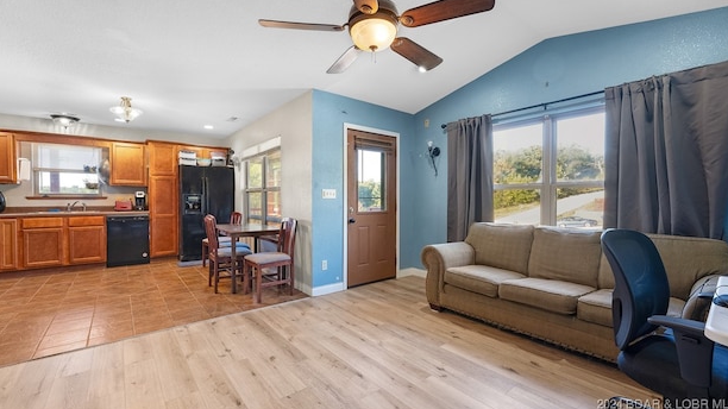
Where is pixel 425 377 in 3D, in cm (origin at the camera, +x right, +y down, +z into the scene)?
(41, 115, 203)

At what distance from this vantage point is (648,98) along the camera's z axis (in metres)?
2.58

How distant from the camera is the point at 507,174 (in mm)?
3757

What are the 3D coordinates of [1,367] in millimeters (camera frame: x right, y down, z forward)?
(-2498, 1127, 2054)

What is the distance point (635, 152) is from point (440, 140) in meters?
2.14

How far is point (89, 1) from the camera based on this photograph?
2.07m

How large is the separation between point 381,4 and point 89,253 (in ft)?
19.4

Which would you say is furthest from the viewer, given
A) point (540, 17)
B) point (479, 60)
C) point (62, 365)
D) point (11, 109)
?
point (11, 109)

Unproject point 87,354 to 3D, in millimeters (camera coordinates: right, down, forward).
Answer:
(-2086, 1134, 2256)

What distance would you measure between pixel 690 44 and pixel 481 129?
176 cm

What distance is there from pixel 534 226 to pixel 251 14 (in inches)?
130

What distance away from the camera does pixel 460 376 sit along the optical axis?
80.5 inches

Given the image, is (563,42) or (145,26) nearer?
(145,26)

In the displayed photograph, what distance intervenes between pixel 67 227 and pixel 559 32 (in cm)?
719

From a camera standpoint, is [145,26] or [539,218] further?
[539,218]

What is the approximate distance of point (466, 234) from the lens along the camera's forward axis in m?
3.81

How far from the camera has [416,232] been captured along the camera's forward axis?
471 centimetres

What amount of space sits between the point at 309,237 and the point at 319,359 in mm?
1672

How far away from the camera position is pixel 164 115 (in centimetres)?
477

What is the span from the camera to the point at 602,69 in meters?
2.90

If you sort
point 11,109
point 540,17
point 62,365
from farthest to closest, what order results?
point 11,109
point 540,17
point 62,365

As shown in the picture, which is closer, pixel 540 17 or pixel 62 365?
pixel 62 365

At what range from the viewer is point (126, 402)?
1738 mm
